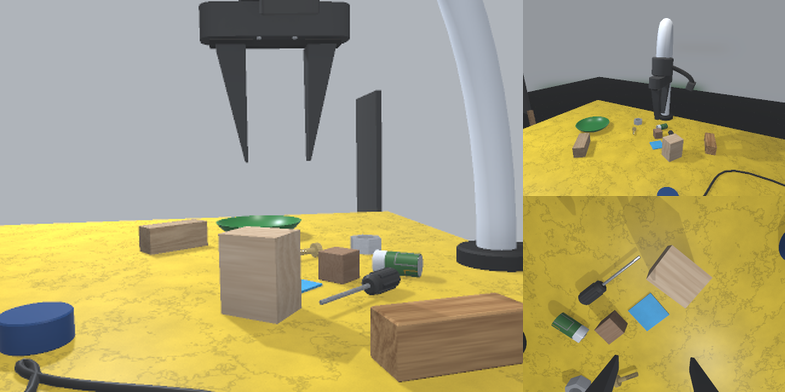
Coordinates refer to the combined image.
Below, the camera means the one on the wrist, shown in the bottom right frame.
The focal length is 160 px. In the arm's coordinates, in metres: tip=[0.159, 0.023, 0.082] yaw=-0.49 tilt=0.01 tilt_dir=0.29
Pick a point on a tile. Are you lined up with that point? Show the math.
Tile: pixel (648, 312)
Spot straight below the gripper: (655, 307)
Error right in the image: about -0.010 m
Error up in the image: about -0.009 m
Image right, in the arm's axes = (cos(yaw), sin(yaw)) = (cos(-0.49), sin(-0.49)) = (0.882, -0.471)
Image up, in the arm's axes = (-sin(yaw), cos(yaw)) = (0.471, 0.882)
Move = error right * image right + error up * image up = -0.010 * (0.882, -0.471) + (-0.009) * (0.471, 0.882) = (-0.013, -0.003) m
Target = tip + move = (0.159, 0.023) + (-0.013, -0.003) = (0.146, 0.020) m
Length of the move = sqrt((-0.013)^2 + (-0.003)^2) = 0.013 m
Lined up (within 0.02 m)? 0.013 < 0.02, so yes
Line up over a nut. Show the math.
Nut: pixel (578, 383)
Spot straight below the gripper: (655, 307)
Error right in the image: about -0.133 m
Error up in the image: about -0.144 m
Image right, in the arm's axes = (cos(yaw), sin(yaw)) = (cos(-0.49), sin(-0.49)) = (0.882, -0.471)
Image up, in the arm's axes = (-sin(yaw), cos(yaw)) = (0.471, 0.882)
Move = error right * image right + error up * image up = -0.133 * (0.882, -0.471) + (-0.144) * (0.471, 0.882) = (-0.185, -0.064) m
Target = tip + move = (0.159, 0.023) + (-0.185, -0.064) = (-0.026, -0.041) m
Length of the move = sqrt((-0.185)^2 + (-0.064)^2) = 0.196 m
Lined up before the move (within 0.02 m)? 0.196 >= 0.02, so no
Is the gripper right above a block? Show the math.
Block: pixel (611, 327)
Spot straight below the gripper: (655, 307)
Error right in the image: about -0.064 m
Error up in the image: about -0.023 m
Image right, in the arm's axes = (cos(yaw), sin(yaw)) = (cos(-0.49), sin(-0.49)) = (0.882, -0.471)
Image up, in the arm's axes = (-sin(yaw), cos(yaw)) = (0.471, 0.882)
Move = error right * image right + error up * image up = -0.064 * (0.882, -0.471) + (-0.023) * (0.471, 0.882) = (-0.067, 0.010) m
Target = tip + move = (0.159, 0.023) + (-0.067, 0.010) = (0.092, 0.033) m
Length of the move = sqrt((-0.067)^2 + 0.010^2) = 0.068 m
Lined up (within 0.02 m)? 0.068 >= 0.02, so no
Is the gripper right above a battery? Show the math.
Battery: pixel (570, 327)
Spot straight below the gripper: (655, 307)
Error right in the image: about -0.130 m
Error up in the image: about -0.030 m
Image right, in the arm's axes = (cos(yaw), sin(yaw)) = (cos(-0.49), sin(-0.49)) = (0.882, -0.471)
Image up, in the arm's axes = (-sin(yaw), cos(yaw)) = (0.471, 0.882)
Move = error right * image right + error up * image up = -0.130 * (0.882, -0.471) + (-0.030) * (0.471, 0.882) = (-0.129, 0.035) m
Target = tip + move = (0.159, 0.023) + (-0.129, 0.035) = (0.030, 0.058) m
Length of the move = sqrt((-0.129)^2 + 0.035^2) = 0.134 m
Lined up (within 0.02 m)? 0.134 >= 0.02, so no
